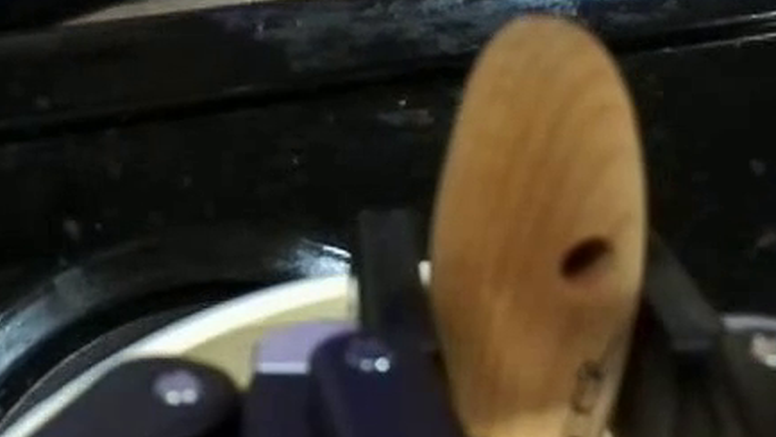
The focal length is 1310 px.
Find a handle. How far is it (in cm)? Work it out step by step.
Pixel: (537, 224)
Opposite edges: (431, 267), (641, 286)
Size in the image = √((641 - 431)² + (286 - 267)²) = 211 px
True size ≈ 2.3 cm
Depth = focal length · true size / size in the image = 1310 · 2.3 / 211 = 14.3 cm
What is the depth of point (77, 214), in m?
0.331
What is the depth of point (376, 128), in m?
0.351
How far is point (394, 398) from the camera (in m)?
0.118
